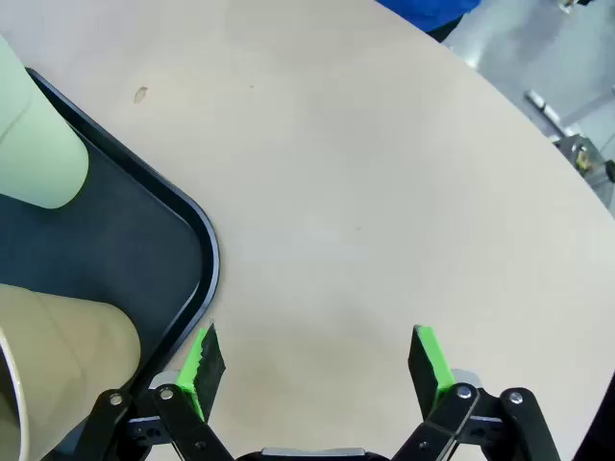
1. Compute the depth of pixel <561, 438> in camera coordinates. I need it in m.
0.261 m.
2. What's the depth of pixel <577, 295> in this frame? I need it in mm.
286 mm.
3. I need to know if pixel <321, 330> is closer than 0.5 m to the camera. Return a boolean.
True
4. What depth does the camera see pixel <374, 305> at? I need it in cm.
25.6 cm.
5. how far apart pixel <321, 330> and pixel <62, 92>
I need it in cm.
31.5 cm.
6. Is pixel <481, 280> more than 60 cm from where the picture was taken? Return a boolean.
False
